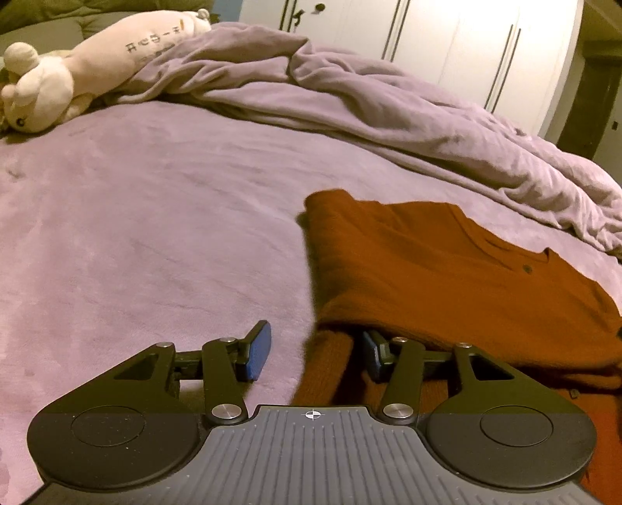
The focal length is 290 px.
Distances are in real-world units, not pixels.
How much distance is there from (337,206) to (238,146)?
0.212 metres

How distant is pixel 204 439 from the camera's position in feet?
0.173

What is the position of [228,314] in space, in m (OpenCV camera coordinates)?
(-0.051, 0.034, 0.172)

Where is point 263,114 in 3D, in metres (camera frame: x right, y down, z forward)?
(-0.088, -0.268, 0.490)

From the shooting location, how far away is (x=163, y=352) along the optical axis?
8.7 centimetres

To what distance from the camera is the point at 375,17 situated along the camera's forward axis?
1468 millimetres

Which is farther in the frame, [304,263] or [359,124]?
[359,124]

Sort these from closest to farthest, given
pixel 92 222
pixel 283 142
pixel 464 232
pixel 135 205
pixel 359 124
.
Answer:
1. pixel 92 222
2. pixel 135 205
3. pixel 464 232
4. pixel 283 142
5. pixel 359 124

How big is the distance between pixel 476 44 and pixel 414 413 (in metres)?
2.263

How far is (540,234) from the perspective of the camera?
400mm

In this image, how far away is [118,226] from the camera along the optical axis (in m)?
0.206

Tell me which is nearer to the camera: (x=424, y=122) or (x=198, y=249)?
(x=198, y=249)

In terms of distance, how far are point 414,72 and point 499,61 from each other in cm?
65.5

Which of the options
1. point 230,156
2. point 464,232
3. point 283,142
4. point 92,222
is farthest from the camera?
point 283,142

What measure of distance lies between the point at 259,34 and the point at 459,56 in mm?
1741

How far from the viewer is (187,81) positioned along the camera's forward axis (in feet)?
1.575

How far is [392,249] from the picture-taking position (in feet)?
0.736

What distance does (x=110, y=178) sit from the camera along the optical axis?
25.7 cm

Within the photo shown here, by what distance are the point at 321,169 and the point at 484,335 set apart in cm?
28.0

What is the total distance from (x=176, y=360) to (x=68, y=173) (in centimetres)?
32.7

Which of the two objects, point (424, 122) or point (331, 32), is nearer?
point (424, 122)

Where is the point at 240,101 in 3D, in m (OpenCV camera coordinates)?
(-0.133, -0.298, 0.484)

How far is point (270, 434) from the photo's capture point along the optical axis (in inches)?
2.12
